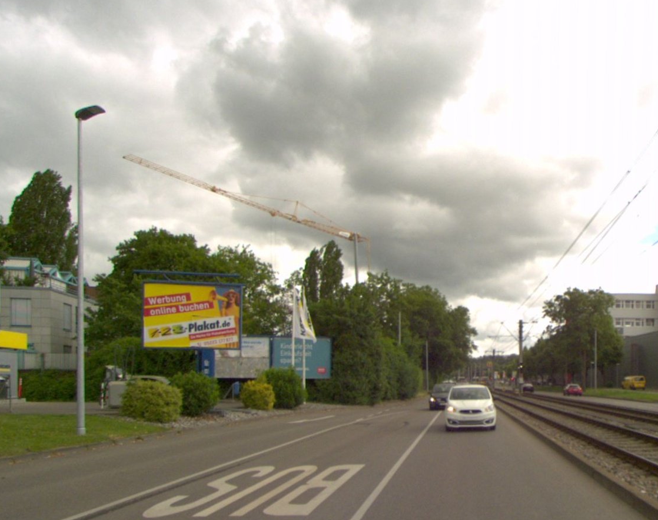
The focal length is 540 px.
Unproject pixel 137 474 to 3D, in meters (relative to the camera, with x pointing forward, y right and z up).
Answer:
(10.56, -3.50, -4.03)

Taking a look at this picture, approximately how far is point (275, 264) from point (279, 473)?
5613cm

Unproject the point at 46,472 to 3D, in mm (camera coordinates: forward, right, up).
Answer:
(11047, -5187, -4058)

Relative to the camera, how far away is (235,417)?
22132 mm

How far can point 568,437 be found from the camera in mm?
12843

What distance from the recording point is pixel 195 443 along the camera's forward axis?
15.5 meters

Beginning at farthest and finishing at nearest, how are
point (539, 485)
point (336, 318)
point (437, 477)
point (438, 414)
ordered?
point (336, 318) > point (438, 414) > point (437, 477) > point (539, 485)

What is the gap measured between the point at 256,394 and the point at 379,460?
49.6 ft

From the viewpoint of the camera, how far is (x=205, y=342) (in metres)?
23.4

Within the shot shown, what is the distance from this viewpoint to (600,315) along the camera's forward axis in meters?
66.9

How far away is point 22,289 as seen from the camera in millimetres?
42011

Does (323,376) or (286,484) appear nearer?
(286,484)

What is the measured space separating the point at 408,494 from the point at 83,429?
34.1 feet

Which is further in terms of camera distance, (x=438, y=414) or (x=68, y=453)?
(x=438, y=414)

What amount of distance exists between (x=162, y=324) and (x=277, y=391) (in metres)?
6.84

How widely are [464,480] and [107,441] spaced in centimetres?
988

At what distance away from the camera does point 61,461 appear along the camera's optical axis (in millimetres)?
12341

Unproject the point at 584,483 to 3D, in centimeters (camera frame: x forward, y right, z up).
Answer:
(717, 389, -334)

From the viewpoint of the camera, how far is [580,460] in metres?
8.65

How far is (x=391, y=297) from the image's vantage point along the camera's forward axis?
178 feet

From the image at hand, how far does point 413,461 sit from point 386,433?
6.78 metres

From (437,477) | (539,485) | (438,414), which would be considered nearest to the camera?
(539,485)
